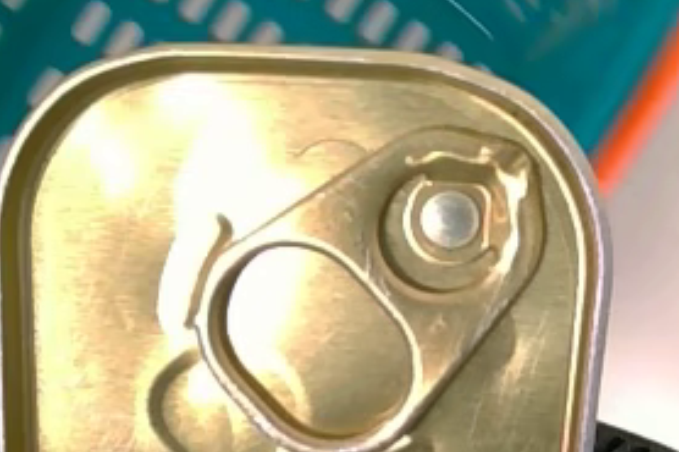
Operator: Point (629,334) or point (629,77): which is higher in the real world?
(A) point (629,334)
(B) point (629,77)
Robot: (B) point (629,77)
